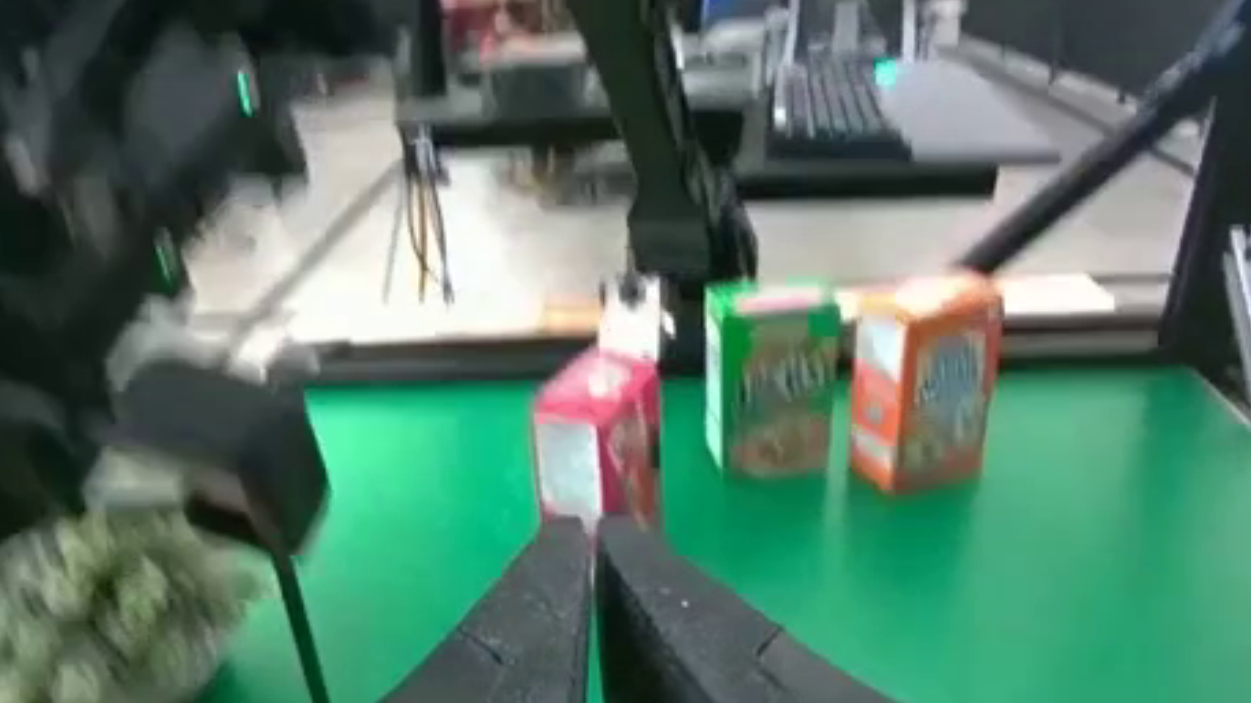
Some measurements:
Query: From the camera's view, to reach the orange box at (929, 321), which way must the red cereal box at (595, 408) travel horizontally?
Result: right
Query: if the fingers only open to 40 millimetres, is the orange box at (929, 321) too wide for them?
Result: Yes
